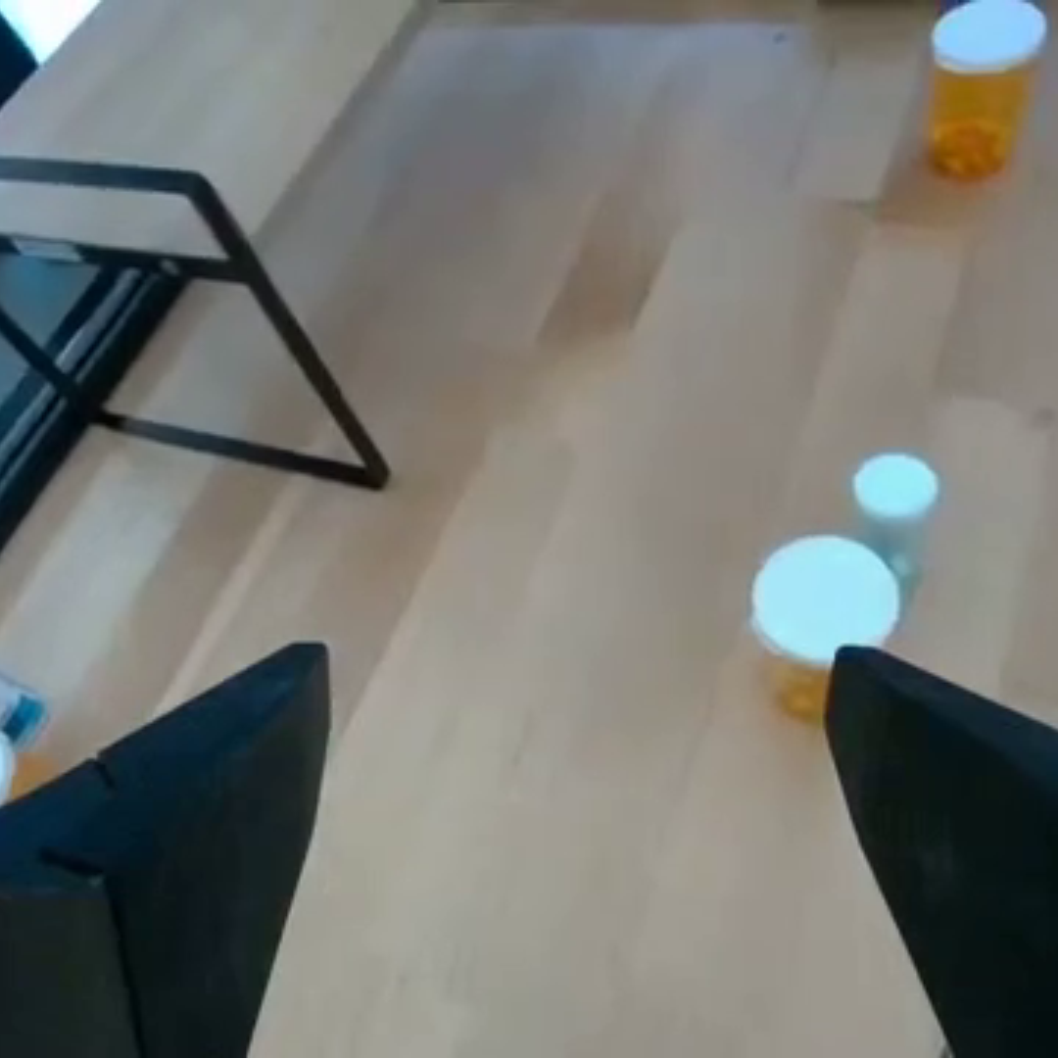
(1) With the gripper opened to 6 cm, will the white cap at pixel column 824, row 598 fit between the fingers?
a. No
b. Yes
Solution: b.
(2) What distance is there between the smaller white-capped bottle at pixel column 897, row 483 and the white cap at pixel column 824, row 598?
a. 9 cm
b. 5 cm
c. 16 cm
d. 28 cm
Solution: b.
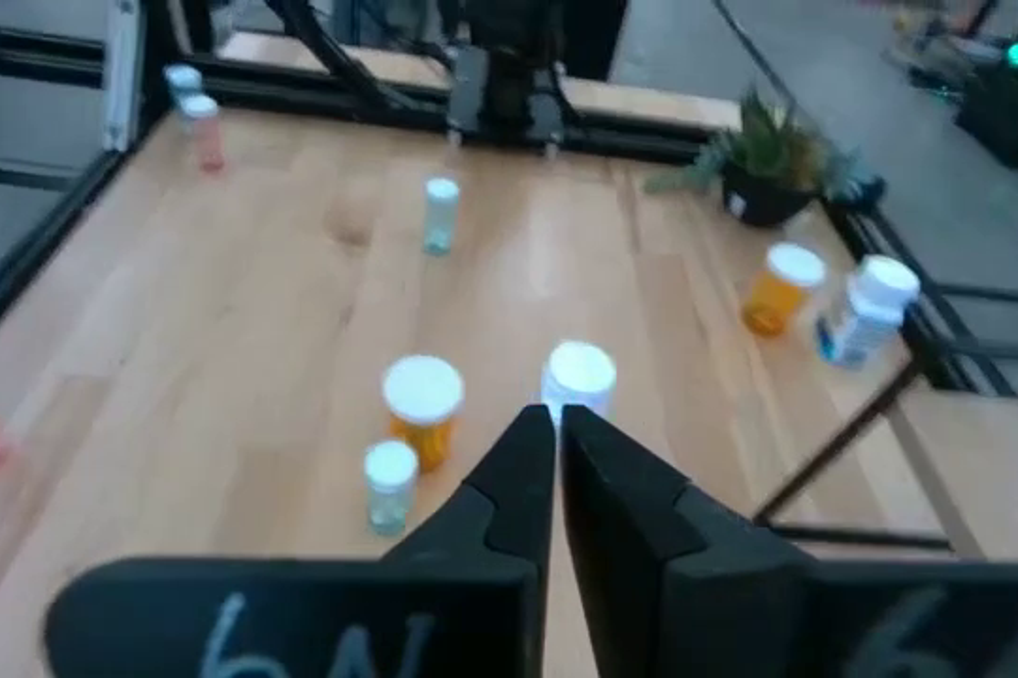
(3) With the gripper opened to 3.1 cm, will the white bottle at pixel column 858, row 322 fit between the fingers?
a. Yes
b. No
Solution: b.
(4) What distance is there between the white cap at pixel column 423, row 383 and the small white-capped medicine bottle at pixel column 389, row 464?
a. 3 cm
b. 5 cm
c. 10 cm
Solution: b.
